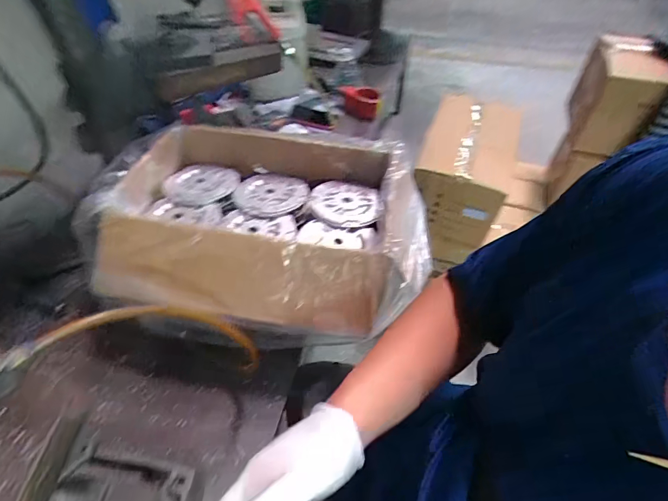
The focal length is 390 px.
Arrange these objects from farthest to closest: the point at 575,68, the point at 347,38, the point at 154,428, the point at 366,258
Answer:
the point at 575,68, the point at 347,38, the point at 154,428, the point at 366,258

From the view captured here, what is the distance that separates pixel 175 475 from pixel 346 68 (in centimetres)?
136.6

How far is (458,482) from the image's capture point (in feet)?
1.04

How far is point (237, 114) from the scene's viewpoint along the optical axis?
3.525 ft

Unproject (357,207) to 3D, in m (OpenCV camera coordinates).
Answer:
(0.042, -0.078, 0.714)

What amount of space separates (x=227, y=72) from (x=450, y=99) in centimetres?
67.6

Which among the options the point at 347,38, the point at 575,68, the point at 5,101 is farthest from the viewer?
the point at 575,68

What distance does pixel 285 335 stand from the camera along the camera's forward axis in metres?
0.58

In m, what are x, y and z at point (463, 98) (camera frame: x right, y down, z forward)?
(0.390, -0.457, 1.189)

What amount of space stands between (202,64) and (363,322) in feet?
1.80

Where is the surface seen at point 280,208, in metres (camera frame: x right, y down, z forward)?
(-0.097, -0.076, 0.711)

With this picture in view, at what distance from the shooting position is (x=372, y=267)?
54.3 centimetres

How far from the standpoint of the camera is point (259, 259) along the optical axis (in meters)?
0.55

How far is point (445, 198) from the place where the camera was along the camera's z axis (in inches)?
41.33

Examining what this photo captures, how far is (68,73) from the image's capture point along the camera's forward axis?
0.77 m

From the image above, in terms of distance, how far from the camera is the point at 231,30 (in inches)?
30.72

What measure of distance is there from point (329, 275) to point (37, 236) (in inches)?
30.46

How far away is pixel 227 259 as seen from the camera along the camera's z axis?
1.823 ft

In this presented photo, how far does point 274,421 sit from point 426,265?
356 mm

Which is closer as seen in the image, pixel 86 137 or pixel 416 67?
pixel 86 137

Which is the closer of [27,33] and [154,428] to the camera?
[154,428]

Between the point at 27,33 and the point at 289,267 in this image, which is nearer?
the point at 289,267

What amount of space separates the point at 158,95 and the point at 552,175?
1172 mm
